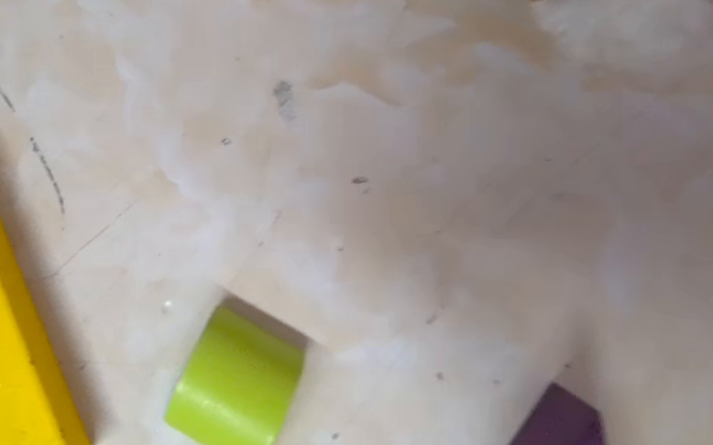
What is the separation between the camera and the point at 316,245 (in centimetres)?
18.6

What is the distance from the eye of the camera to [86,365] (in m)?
0.177

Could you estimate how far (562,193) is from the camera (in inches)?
7.75

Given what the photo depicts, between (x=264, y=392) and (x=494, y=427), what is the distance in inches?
2.80

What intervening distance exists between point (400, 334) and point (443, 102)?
0.067 meters

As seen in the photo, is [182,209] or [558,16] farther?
[182,209]

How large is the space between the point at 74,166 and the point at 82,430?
0.240 ft

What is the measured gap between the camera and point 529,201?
0.195 meters

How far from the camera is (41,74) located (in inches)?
6.93

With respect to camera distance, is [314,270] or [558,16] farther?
[314,270]

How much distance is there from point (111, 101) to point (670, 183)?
0.171m

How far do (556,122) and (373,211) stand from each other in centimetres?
6.1

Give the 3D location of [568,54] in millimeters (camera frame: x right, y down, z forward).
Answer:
(62, -48, 198)

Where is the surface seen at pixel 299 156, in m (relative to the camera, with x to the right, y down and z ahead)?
(-0.018, -0.019, 0.186)

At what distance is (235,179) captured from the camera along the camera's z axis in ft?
0.602

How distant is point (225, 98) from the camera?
0.183 metres

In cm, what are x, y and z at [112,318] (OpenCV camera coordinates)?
(-7.4, 2.7, 17.8)

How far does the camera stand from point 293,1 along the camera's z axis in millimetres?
187

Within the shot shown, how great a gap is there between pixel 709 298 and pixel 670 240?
0.020m

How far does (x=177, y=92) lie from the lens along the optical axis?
0.596 ft
